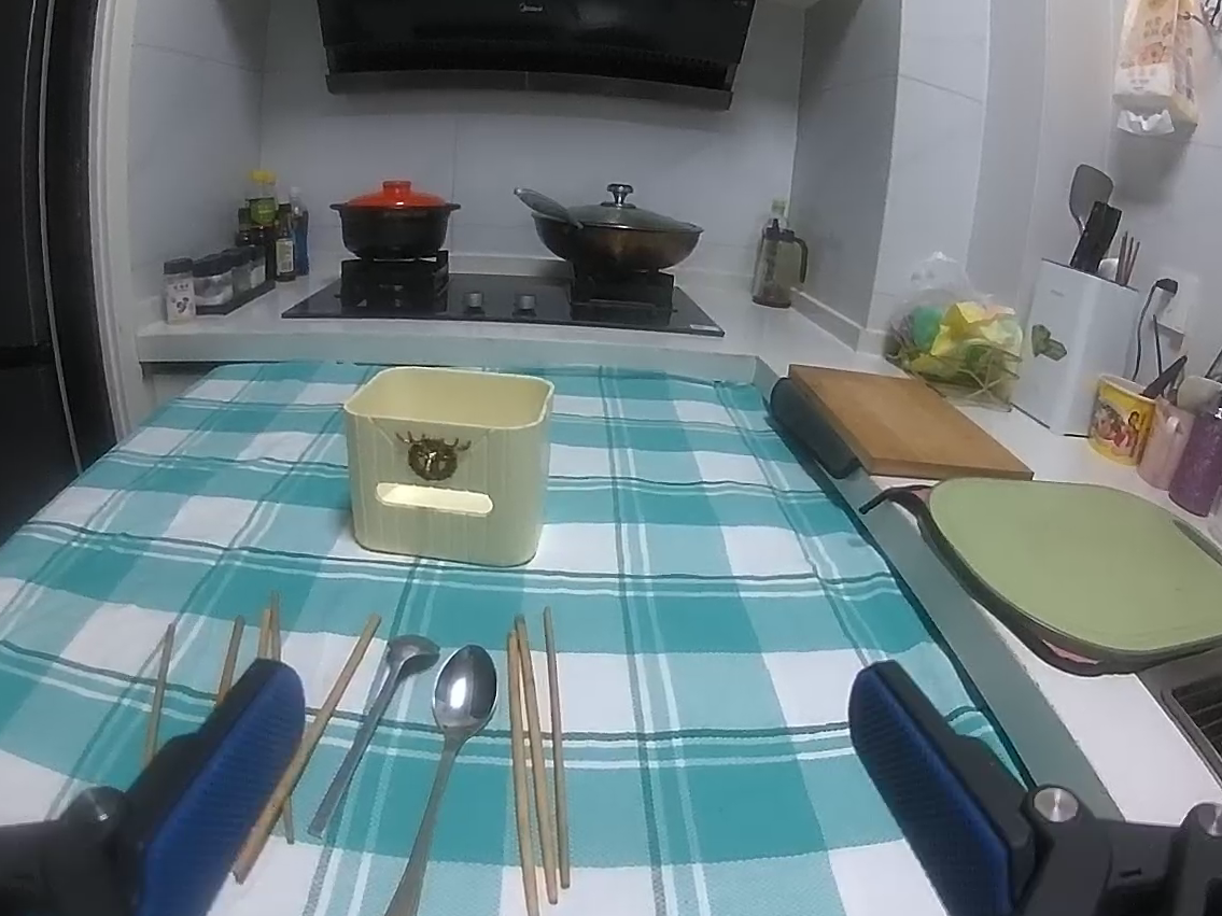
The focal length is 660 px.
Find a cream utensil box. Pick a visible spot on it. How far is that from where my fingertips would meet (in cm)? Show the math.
Where the fingertips would meet: pixel (579, 649), depth ≈ 12.9 cm
Cream utensil box: pixel (444, 448), depth ≈ 49.7 cm
Forward = object depth - fingertip depth = 49.7 - 12.9 = 36.8 cm
Right of the fingertips ≈ -9.9 cm
Down from the fingertips ≈ -5.1 cm
Distance = √(forward² + right² + down²) = √(36.8² + (-9.9)² + (-5.1)²) = 38.4 cm
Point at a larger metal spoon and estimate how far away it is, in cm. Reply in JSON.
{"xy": [467, 676], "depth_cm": 39.3}
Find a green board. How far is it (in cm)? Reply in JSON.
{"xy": [1096, 565], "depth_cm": 44.0}
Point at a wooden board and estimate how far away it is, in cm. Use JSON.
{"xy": [898, 424], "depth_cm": 69.1}
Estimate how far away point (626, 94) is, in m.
1.31
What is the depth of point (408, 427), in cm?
49.2
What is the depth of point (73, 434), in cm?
92.5
